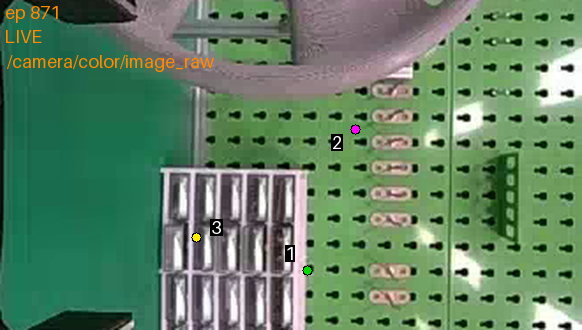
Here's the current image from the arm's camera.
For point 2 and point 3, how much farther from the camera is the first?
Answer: The gap is 125 mm.
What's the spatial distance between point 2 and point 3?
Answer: Looks like 353 mm.
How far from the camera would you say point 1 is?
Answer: Maybe 749 mm.
